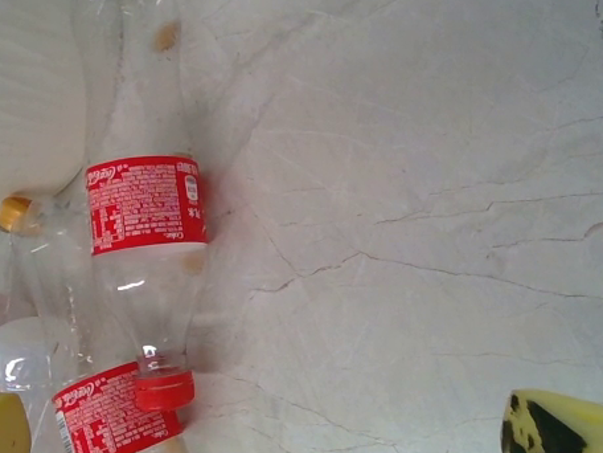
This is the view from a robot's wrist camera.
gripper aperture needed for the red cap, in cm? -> 1.7
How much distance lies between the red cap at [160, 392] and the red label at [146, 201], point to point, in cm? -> 9.7
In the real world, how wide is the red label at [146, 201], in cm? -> 5.6
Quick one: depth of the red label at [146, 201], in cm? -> 26.1
